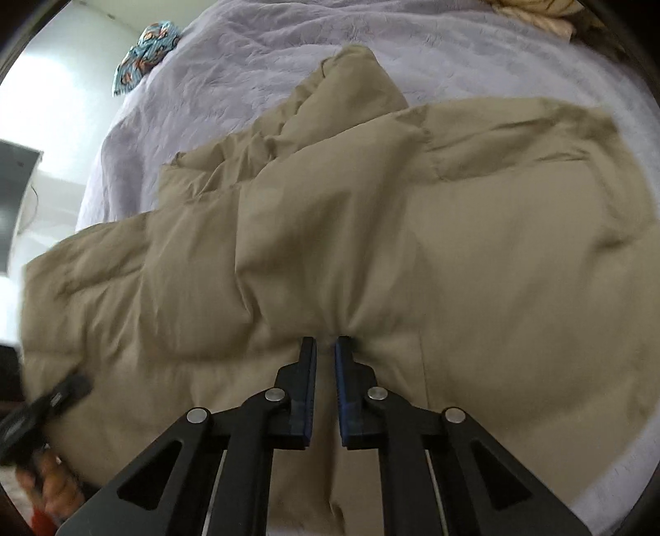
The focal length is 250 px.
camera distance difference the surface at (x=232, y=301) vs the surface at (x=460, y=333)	3 centimeters.
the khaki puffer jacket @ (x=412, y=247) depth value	11 centimeters.
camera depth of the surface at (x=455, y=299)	10 centimeters.
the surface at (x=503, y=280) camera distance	9 centimeters.
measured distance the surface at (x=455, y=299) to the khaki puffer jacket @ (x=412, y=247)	3 centimeters.
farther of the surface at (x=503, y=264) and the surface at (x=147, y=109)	The surface at (x=147, y=109).
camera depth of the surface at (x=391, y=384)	11 centimeters.
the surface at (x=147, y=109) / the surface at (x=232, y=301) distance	57 centimeters.
